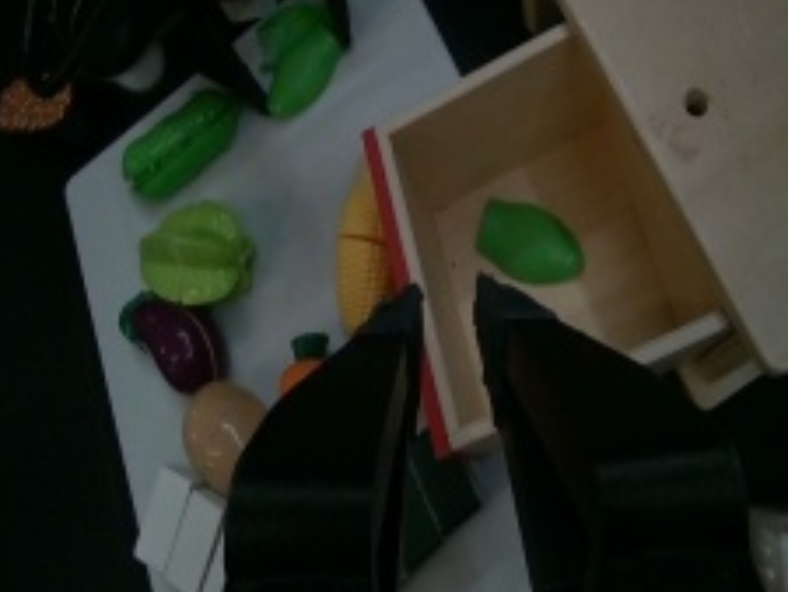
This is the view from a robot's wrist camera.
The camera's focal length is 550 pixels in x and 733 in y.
If you cut the picture in two and binned the half with the purple eggplant, which half, right or left, did you bin?
A. right B. left
B. left

If you reflected this image in a mirror held along its side edge, would the reflection show the yellow corn cob to the right or left of the purple eggplant?
A. left B. right
A. left

